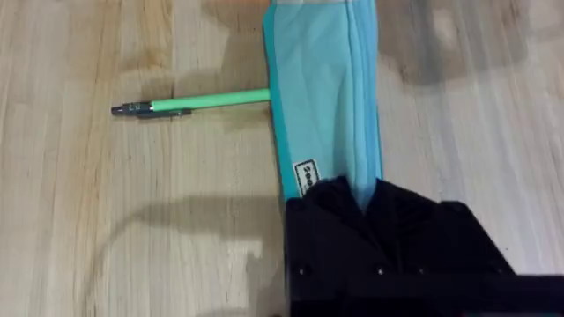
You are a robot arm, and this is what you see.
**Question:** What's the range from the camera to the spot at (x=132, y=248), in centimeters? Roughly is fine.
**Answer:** 25 centimeters.

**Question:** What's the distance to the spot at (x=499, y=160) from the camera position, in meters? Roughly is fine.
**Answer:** 0.29 meters.

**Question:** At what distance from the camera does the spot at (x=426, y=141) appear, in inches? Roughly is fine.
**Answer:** 11 inches.

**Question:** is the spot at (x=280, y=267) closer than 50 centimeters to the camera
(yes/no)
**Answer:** Yes.

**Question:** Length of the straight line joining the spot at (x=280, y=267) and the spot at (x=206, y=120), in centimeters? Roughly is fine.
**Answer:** 14 centimeters.

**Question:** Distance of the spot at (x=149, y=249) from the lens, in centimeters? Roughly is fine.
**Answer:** 25 centimeters.

